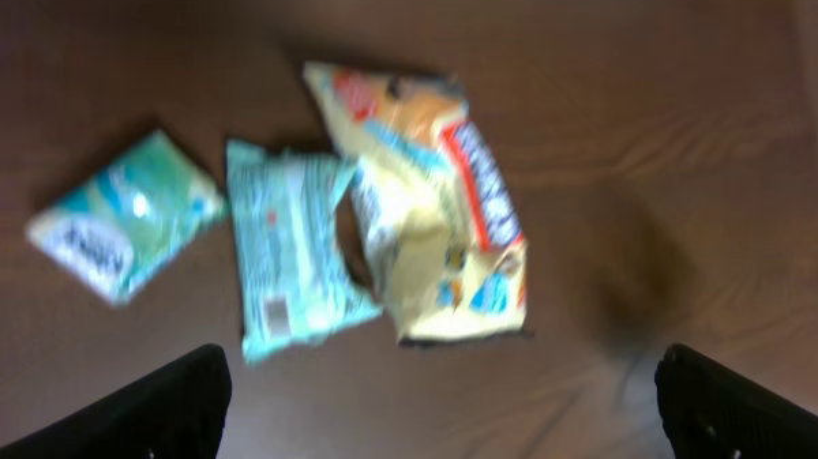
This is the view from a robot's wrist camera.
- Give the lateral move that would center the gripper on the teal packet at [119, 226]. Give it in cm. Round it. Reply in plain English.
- The left/right displacement of the teal packet at [119, 226] relative to the tool tip is 16 cm to the left.
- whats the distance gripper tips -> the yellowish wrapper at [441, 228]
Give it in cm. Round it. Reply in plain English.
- Measured at the fingertips, my distance to the yellowish wrapper at [441, 228] is 20 cm.
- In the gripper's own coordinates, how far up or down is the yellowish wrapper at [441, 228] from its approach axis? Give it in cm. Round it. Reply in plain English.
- The up/down offset of the yellowish wrapper at [441, 228] from the tool axis, in gripper coordinates, is 6 cm down.
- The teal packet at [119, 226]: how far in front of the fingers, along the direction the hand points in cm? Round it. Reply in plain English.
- Only counting the approach direction, the teal packet at [119, 226] is forward of the fingertip plane by 12 cm.
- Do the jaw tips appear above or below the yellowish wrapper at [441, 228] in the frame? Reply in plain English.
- The jaw tips appear below the yellowish wrapper at [441, 228] in the frame.
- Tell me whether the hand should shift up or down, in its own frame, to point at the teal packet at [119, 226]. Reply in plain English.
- In the gripper's own frame, pointing straight at the teal packet at [119, 226] requires the gripper to move down.
